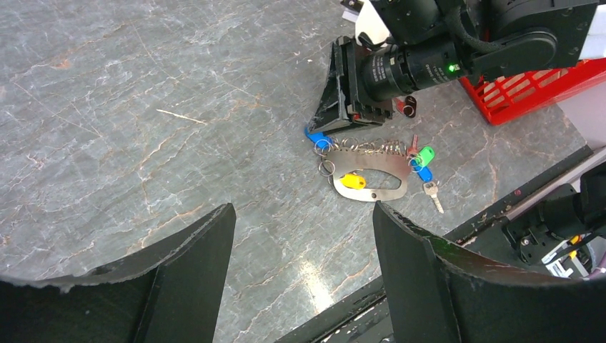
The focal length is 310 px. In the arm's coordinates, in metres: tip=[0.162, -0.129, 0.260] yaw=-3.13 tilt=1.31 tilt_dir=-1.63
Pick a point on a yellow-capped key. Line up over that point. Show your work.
Yellow-capped key: pixel (352, 180)
Where the gripper would land: (253, 271)
Error right in the image: about 0.133 m
Error up in the image: about 0.128 m
Image right, in the arm's axes = (cos(yaw), sin(yaw)) = (cos(-3.13), sin(-3.13)) = (-1.000, -0.012)
Image up, in the arm's axes = (-sin(yaw), cos(yaw)) = (0.012, -1.000)
Move = error right * image right + error up * image up = 0.133 * (-1.000, -0.012) + 0.128 * (0.012, -1.000) = (-0.131, -0.130) m
New position = tip + move = (0.162, -0.129) + (-0.131, -0.130) = (0.031, -0.259) m
Length of the move = sqrt((-0.131)^2 + (-0.130)^2) = 0.185 m
Already lined up (within 0.02 m)? 0.185 >= 0.02, so no
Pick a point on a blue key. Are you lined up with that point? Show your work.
Blue key: pixel (426, 175)
Where the gripper would land: (253, 271)
Error right in the image: about 0.263 m
Error up in the image: about 0.151 m
Image right, in the arm's axes = (cos(yaw), sin(yaw)) = (cos(-3.13), sin(-3.13)) = (-1.000, -0.012)
Image up, in the arm's axes = (-sin(yaw), cos(yaw)) = (0.012, -1.000)
Move = error right * image right + error up * image up = 0.263 * (-1.000, -0.012) + 0.151 * (0.012, -1.000) = (-0.261, -0.154) m
New position = tip + move = (0.162, -0.129) + (-0.261, -0.154) = (-0.099, -0.283) m
Length of the move = sqrt((-0.261)^2 + (-0.154)^2) = 0.303 m
Lined up (within 0.02 m)? 0.303 >= 0.02, so no
